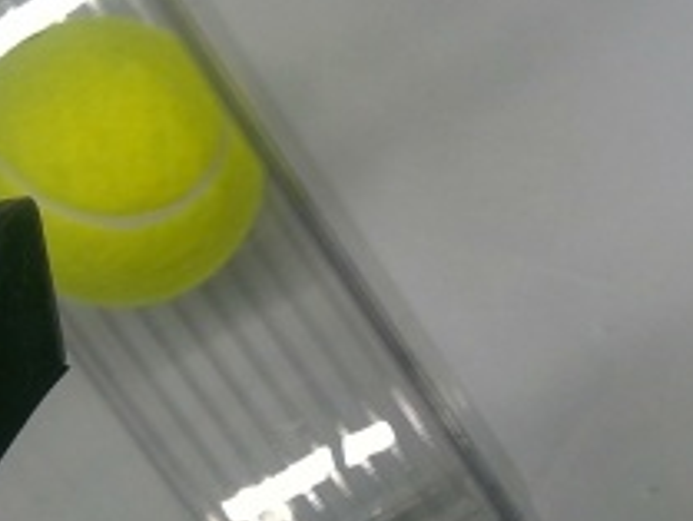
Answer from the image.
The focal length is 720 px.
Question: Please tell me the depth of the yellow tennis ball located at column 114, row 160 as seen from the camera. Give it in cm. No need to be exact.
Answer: ~15 cm.

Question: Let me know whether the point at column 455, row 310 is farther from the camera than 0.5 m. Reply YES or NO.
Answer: NO.

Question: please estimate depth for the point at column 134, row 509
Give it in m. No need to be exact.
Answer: ~0.23 m.

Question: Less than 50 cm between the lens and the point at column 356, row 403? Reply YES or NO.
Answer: YES.

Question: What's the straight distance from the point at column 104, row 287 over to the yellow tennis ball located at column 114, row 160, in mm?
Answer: ~30 mm.

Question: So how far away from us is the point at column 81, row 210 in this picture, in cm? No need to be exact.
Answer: ~16 cm.

